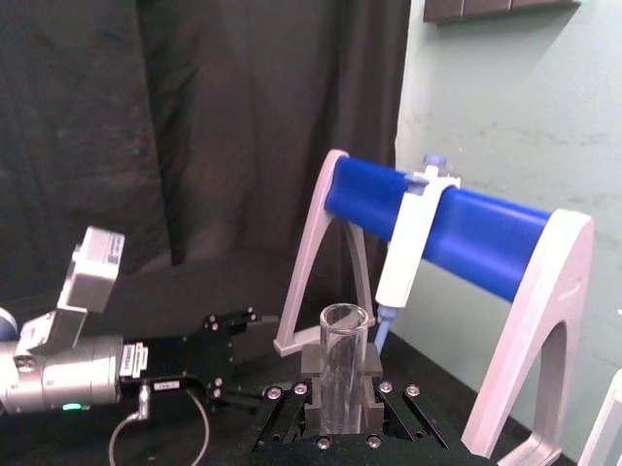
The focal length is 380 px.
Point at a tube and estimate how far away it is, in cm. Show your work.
Position in the image: (342, 320)
Opposite edges: (321, 369), (360, 369)
Apparent size = 360 - 321 = 39 px
Actual size ~ 1.4 cm
Depth = focal length * actual size / apparent size = 380 * 1.4 / 39 = 13.6 cm
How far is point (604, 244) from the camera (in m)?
0.59
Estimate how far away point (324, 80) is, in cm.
77.7
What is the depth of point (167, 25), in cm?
62.7
